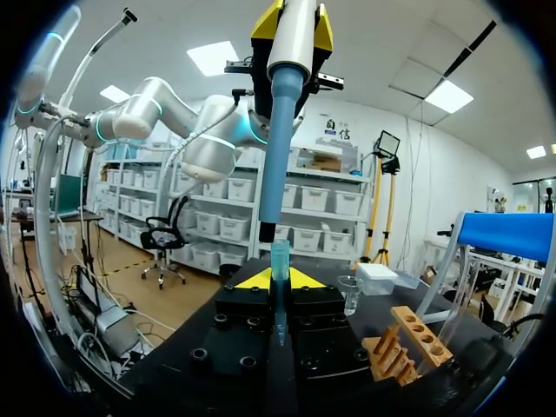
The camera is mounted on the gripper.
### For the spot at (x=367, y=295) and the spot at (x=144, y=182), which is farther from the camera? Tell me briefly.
The spot at (x=144, y=182) is further away.

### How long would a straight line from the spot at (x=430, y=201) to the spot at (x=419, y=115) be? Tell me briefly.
Around 1.37 meters, point to point.

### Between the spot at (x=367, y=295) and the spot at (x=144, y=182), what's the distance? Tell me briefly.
Just about 2.86 meters.

